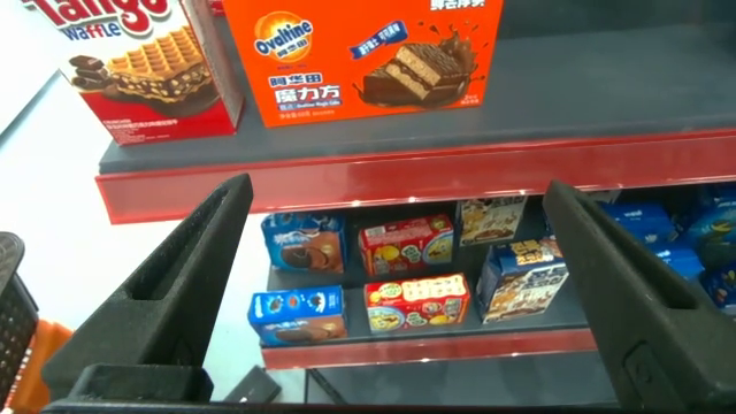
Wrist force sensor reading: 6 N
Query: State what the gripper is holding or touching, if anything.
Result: The gripper doesn't appear to be holding anything.
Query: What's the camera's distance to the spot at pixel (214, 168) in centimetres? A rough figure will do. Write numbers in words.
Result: Twenty-six centimetres.
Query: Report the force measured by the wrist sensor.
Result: 6 N
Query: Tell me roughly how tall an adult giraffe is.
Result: An adult giraffe is roughly 4.5 to 5.5 metres tall.
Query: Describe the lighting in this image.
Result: Bright, with a washed-out left side
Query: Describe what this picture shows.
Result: Two dark gripper fingers are open in front of red-edged shelves stocked with colourful boxes of packaged snacks.
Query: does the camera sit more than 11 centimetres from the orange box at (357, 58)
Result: Yes.
